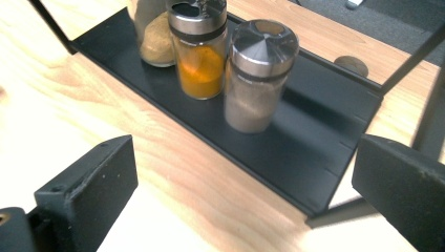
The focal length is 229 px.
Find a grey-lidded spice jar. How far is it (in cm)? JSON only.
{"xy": [255, 79], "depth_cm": 20.5}
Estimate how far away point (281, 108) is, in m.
0.294
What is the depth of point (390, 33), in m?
1.749
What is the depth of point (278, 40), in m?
0.199
